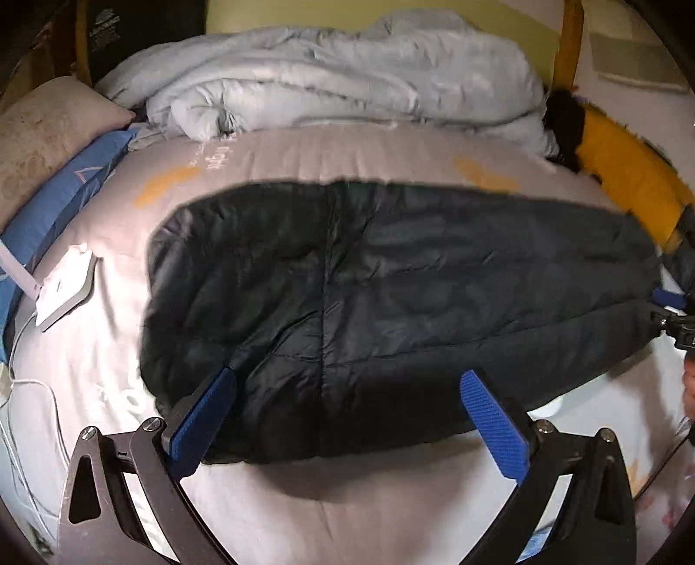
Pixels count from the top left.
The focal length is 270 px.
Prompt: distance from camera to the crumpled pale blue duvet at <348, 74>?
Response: I'd estimate 442 millimeters.

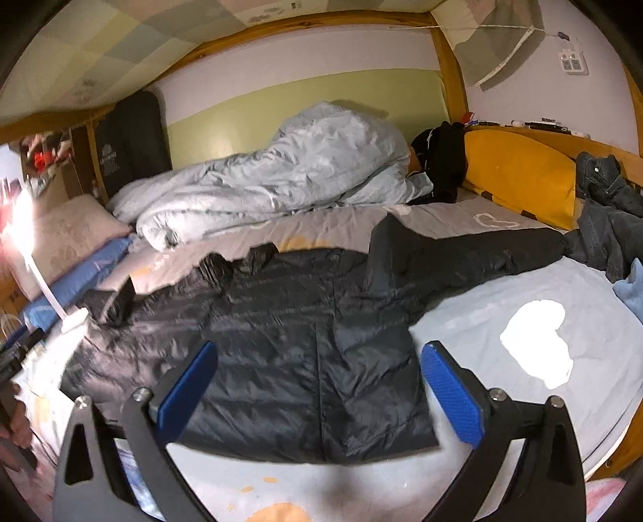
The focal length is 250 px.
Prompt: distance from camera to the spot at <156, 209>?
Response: I'd estimate 783 millimeters.

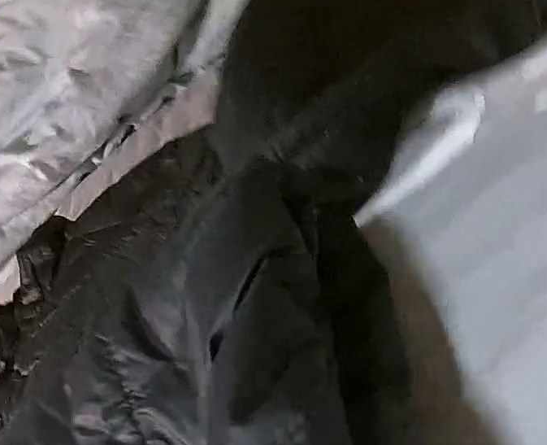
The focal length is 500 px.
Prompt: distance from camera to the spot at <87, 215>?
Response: I'd estimate 420 millimeters.

